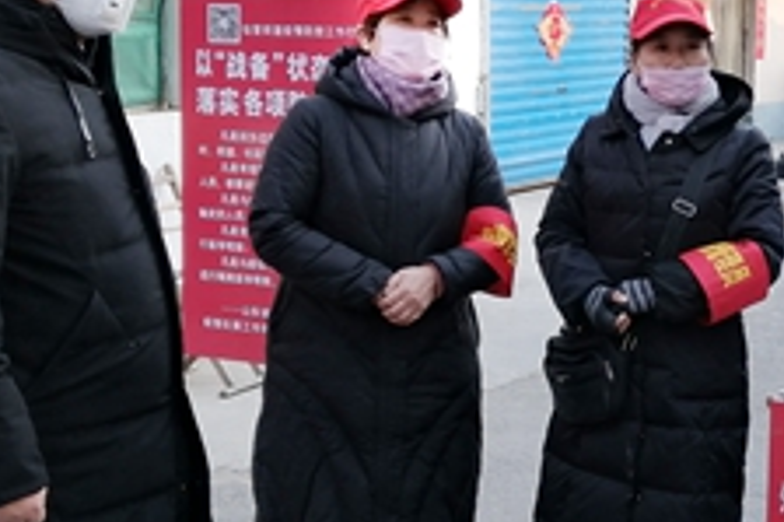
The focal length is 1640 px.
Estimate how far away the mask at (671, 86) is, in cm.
328.5
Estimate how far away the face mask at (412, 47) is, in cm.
324.5
